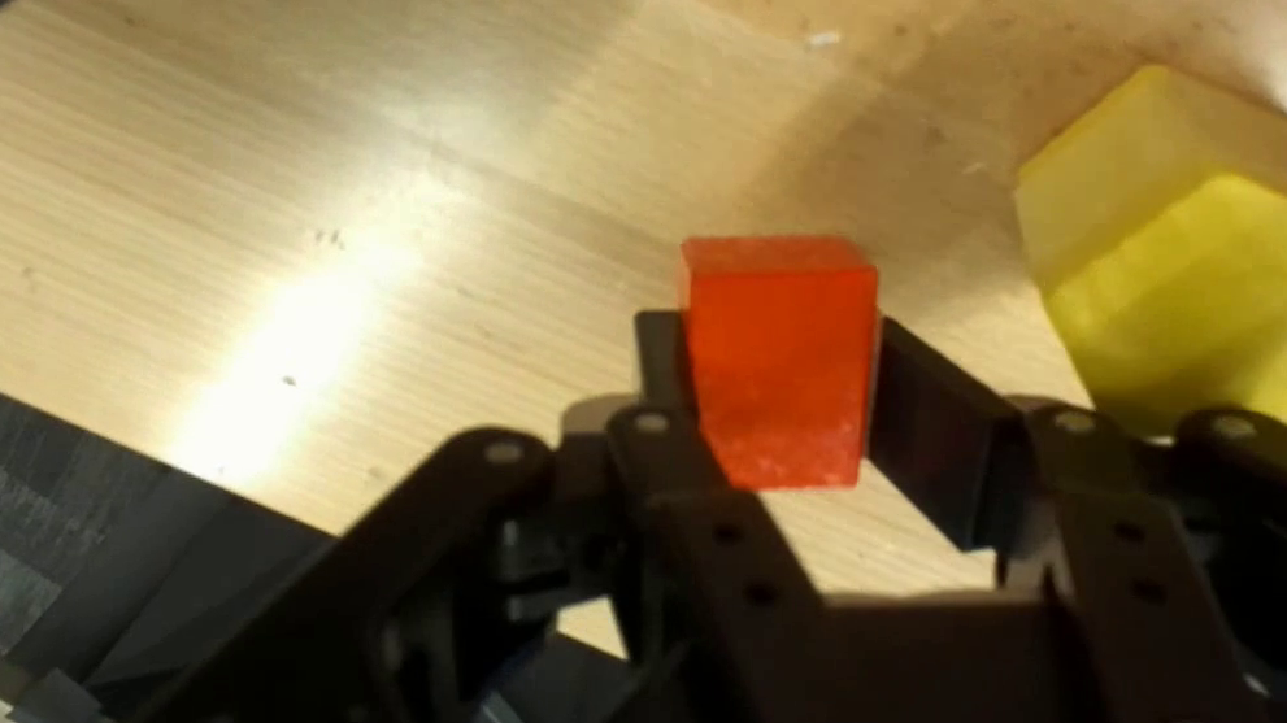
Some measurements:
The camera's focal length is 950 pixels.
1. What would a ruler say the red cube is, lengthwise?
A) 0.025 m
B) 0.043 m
B)
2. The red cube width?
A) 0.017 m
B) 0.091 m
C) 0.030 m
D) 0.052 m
C)
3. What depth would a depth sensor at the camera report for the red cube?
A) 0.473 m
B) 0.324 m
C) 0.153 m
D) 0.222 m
C)
